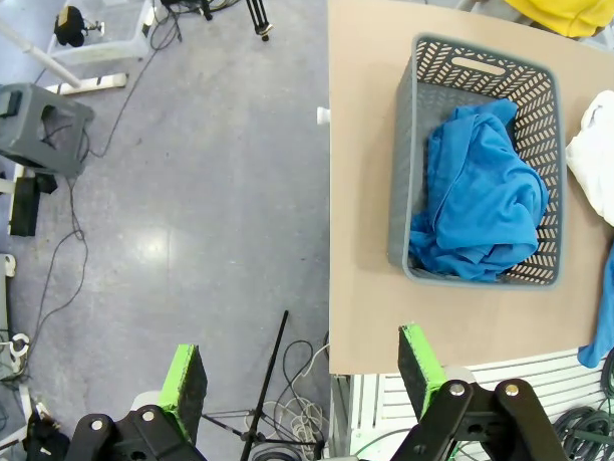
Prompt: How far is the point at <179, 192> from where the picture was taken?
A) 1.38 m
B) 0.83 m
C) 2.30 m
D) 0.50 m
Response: A)

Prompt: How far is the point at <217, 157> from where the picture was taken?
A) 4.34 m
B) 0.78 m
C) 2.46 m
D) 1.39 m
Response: D)

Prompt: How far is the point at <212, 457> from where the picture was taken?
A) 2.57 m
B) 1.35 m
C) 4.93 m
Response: B)

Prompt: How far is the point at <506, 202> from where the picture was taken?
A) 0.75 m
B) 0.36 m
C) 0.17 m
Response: B)

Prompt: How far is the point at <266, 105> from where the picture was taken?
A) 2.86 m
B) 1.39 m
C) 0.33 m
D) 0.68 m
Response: B)

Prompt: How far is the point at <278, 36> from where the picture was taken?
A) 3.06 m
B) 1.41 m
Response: B)

